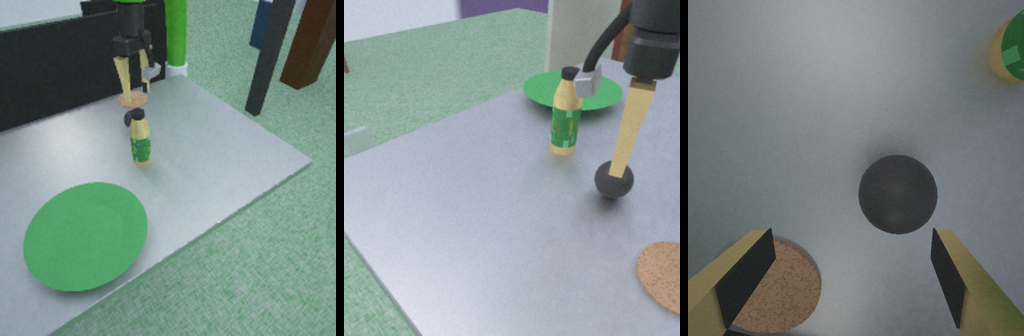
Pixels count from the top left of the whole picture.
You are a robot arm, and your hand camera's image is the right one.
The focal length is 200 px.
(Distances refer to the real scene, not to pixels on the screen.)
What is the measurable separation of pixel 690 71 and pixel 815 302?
22.1 centimetres

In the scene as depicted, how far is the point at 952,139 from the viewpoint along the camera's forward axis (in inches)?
6.42

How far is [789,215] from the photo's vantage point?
0.610 ft

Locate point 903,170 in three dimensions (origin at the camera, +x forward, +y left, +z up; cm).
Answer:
(12.4, -3.0, -0.1)

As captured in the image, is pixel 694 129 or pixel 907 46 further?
pixel 694 129

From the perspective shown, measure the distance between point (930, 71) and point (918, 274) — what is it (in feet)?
0.60

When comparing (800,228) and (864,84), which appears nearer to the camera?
(864,84)

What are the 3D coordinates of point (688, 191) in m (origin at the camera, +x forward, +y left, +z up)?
(0.185, 0.138, -0.019)

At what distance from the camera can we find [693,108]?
16.9cm

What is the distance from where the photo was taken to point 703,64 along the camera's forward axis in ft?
0.53

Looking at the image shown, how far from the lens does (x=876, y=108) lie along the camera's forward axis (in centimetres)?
16.1

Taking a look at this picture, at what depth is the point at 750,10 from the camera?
0.15m

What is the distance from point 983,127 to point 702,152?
23.0 centimetres

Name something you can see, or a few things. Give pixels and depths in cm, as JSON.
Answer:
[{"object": "ball", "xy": [898, 194], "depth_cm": 11.9}, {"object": "coaster", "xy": [782, 293], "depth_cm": 20.0}]

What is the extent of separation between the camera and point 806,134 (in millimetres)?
169

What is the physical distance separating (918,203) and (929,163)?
0.06 metres

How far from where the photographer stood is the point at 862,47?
0.15 m
